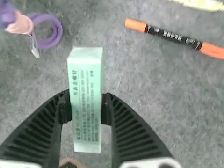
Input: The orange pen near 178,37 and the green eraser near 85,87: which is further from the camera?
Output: orange pen
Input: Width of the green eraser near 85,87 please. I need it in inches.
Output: 0.7
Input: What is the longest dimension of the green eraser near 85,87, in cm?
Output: 6.6
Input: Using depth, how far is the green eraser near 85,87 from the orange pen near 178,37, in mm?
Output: 195
